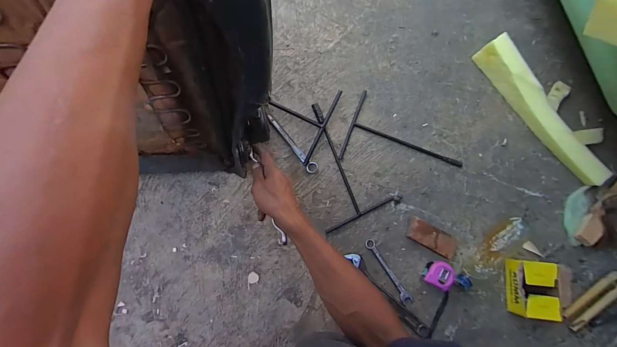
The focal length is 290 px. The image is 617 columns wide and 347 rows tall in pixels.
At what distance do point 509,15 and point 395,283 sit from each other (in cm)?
75.6

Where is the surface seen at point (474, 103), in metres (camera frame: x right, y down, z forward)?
(0.416, -0.174, 0.729)

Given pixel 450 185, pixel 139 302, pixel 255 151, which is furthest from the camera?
pixel 450 185

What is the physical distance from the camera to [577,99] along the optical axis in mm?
751

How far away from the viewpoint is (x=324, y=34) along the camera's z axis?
28.57 inches

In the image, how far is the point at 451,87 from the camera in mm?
733

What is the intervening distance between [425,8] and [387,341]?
778 mm

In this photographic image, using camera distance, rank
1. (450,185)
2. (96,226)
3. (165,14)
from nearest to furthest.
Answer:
(96,226) < (165,14) < (450,185)

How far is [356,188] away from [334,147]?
4.29 inches

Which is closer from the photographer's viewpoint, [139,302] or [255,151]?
[255,151]

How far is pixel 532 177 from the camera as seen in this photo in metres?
0.72

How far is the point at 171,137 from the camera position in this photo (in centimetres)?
49.5

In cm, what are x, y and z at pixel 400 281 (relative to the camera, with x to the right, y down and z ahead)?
(20.7, 24.3, 65.6)

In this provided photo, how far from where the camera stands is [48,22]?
0.17 meters

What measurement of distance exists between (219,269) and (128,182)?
1.603 ft

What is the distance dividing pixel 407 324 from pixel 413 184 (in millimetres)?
311

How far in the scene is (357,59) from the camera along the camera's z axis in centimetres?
72.3

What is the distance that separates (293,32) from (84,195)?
0.68m

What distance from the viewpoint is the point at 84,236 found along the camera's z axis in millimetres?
157

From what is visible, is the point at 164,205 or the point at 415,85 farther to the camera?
the point at 415,85

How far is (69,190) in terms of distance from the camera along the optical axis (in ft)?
0.49

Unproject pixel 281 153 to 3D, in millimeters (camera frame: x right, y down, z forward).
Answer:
(-64, -46, 680)

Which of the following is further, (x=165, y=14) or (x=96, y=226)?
(x=165, y=14)
